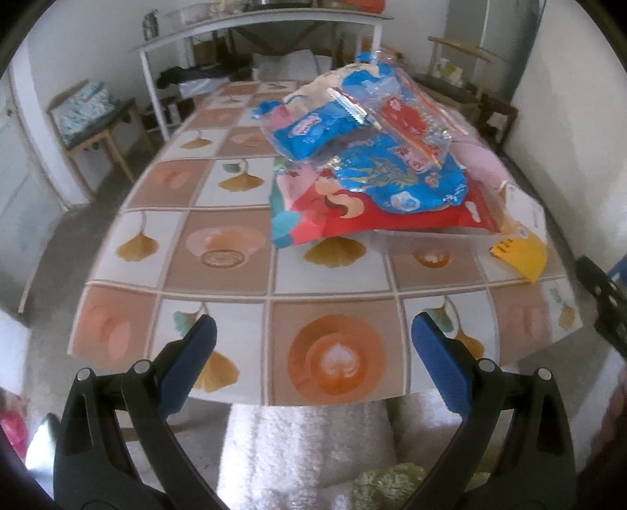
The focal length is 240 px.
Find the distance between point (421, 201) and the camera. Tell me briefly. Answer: I'd estimate 6.4 inches.
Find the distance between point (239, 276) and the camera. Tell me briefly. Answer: I'd estimate 7.4 inches.
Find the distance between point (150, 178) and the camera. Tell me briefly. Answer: I'd estimate 10.2 inches.
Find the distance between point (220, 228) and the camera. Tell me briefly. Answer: I'd estimate 8.6 inches.
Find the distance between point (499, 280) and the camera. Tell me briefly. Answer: I'd estimate 7.4 inches.
